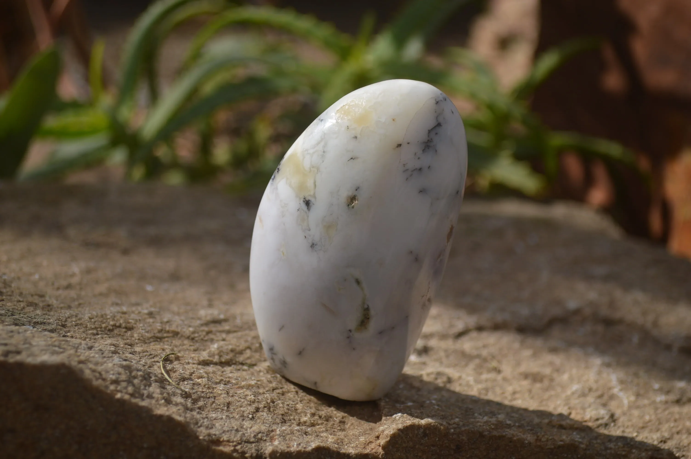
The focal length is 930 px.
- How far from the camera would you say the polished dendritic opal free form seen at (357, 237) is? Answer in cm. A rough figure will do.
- 28 cm
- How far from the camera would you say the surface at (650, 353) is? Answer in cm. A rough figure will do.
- 39 cm
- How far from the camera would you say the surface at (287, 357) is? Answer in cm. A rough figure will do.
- 31 cm
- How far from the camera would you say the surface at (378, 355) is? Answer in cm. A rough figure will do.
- 30 cm
